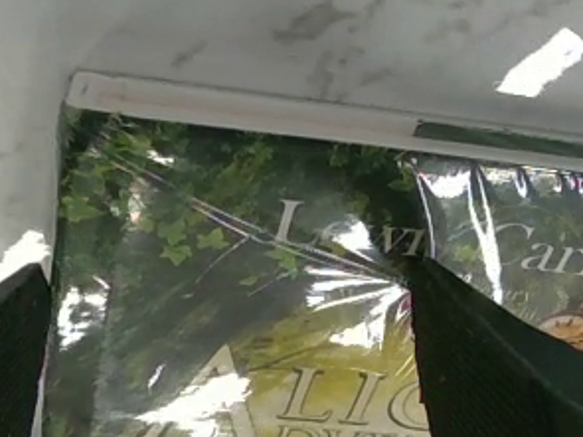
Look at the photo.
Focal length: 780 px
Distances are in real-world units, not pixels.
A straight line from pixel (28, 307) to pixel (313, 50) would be 66 mm long.
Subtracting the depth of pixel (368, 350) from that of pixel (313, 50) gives -35 mm.
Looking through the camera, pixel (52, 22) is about 121 mm away.
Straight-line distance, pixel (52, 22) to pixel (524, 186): 88 mm.
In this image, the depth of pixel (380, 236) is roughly 147 mm.
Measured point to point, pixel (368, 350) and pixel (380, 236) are 31 mm apart.
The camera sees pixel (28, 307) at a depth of 133 mm.
